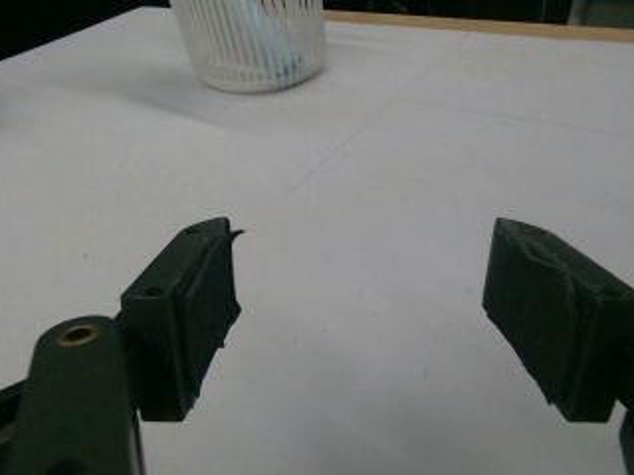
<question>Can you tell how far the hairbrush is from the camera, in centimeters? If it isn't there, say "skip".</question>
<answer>skip</answer>
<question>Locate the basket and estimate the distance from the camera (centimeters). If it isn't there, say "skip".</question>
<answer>(248, 38), 32 cm</answer>
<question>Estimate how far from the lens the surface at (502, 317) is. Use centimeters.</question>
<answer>approx. 9 cm</answer>
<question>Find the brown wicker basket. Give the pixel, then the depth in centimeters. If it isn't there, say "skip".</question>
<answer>skip</answer>
